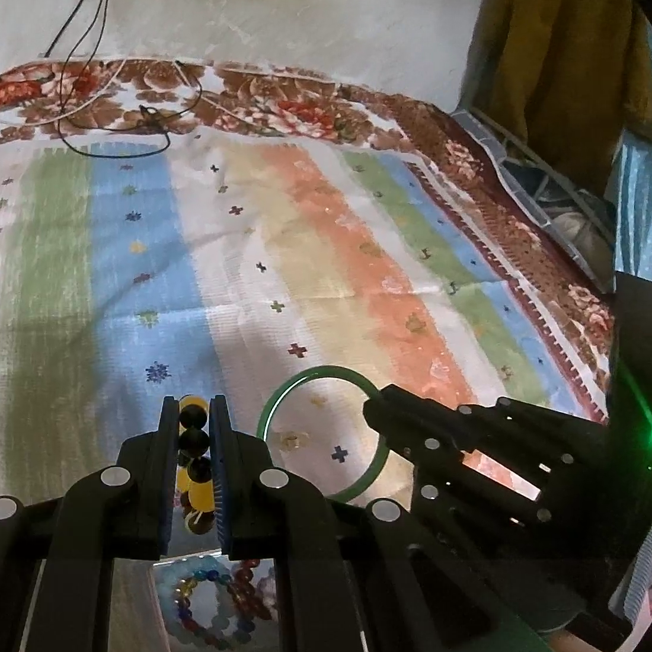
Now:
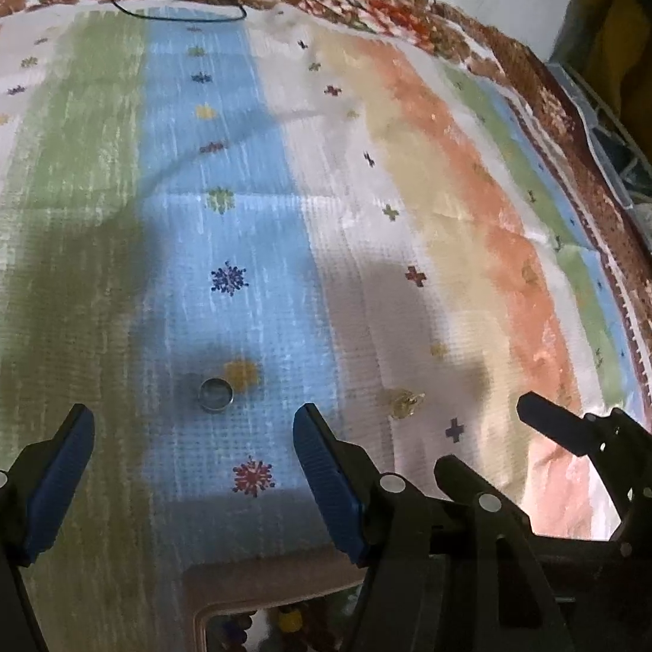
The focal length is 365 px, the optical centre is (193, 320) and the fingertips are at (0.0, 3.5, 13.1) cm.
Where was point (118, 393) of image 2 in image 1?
[91, 451]
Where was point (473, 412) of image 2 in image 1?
[356, 439]
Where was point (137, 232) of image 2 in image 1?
[94, 347]
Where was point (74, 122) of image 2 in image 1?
[43, 262]
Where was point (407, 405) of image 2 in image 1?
[292, 441]
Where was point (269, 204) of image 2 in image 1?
[183, 317]
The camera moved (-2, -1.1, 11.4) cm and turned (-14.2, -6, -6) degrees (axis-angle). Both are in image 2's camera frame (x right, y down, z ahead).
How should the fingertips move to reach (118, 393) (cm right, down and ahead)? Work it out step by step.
In image 1: (91, 451)
Lens distortion: too large to triangulate
Estimated depth ≈ 18.8 cm
Right of the camera ≈ -4.0 cm
Down from the camera ≈ 3.9 cm
Offset = (right, down, depth) − fingertips = (-4.0, 3.9, 18.8) − (0.0, 3.5, 13.1) = (-4.0, 0.4, 5.7) cm
If I closed now, would that point be between the fingertips? no
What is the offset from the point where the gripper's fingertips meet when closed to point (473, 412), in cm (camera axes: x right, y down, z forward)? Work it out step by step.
In image 1: (356, 439)
Lens distortion: too large to triangulate
Estimated depth ≈ 19.4 cm
Right of the camera ≈ 19.7 cm
Down from the camera ≈ 6.5 cm
Offset = (right, down, depth) − fingertips = (19.7, 6.5, 19.4) − (0.0, 3.5, 13.1) = (19.7, 3.0, 6.3) cm
If I closed now, would that point be between the fingertips? no
